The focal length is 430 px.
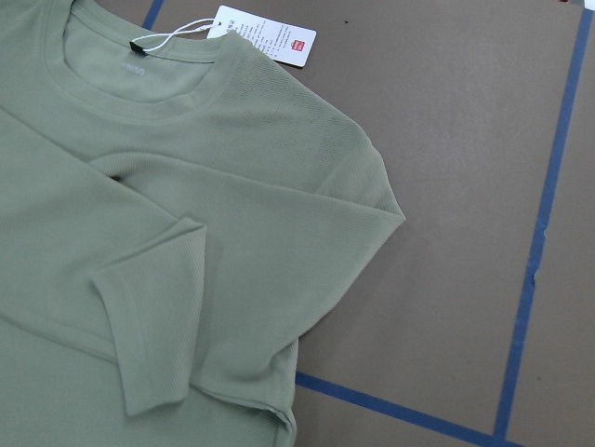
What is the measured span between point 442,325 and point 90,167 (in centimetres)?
33.3

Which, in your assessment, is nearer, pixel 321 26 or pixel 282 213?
pixel 282 213

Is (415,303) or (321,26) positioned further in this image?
(321,26)

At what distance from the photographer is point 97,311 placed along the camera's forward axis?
356mm

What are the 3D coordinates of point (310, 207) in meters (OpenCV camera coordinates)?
(0.011, -0.013, 0.371)

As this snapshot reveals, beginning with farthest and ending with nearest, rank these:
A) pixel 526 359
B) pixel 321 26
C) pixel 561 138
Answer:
pixel 321 26, pixel 561 138, pixel 526 359

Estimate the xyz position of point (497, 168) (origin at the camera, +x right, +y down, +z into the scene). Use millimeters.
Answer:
(174, -47, 375)

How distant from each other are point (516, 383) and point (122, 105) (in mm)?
414

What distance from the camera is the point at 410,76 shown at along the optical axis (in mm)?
398

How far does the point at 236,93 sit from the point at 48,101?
0.178 metres

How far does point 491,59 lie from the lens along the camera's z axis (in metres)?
0.399

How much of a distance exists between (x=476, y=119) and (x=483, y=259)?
12.6cm

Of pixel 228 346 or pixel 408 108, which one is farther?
pixel 408 108

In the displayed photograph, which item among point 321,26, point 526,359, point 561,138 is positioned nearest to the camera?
point 526,359

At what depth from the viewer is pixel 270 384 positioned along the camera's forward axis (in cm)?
33.7

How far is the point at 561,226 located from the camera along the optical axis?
0.362 m

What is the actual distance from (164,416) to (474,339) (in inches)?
9.99

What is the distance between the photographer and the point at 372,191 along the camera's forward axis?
14.70 inches

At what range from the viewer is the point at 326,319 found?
35.2 centimetres

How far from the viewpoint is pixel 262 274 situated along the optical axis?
361 millimetres

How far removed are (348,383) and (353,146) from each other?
0.199 meters

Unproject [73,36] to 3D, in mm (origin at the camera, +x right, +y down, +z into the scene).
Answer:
(-220, -181, 420)

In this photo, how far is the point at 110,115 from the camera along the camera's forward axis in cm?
39.9
